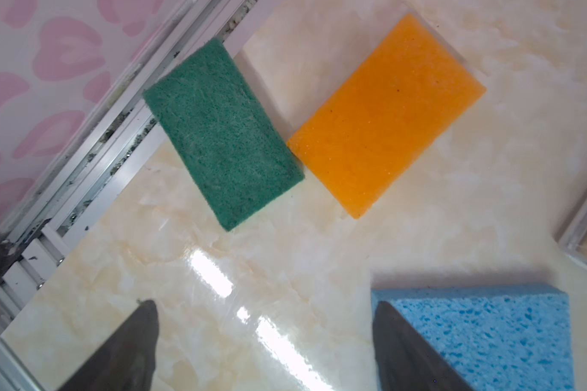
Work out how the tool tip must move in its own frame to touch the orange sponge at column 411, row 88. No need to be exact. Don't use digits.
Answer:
Ten centimetres right; four centimetres up; thirteen centimetres forward.
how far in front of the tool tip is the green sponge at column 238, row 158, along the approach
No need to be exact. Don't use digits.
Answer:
Twelve centimetres.
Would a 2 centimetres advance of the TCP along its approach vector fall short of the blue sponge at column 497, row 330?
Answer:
Yes.
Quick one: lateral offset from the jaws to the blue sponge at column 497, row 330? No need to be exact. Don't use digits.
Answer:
Sixteen centimetres right.
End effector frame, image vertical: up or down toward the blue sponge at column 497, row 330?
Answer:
Down.
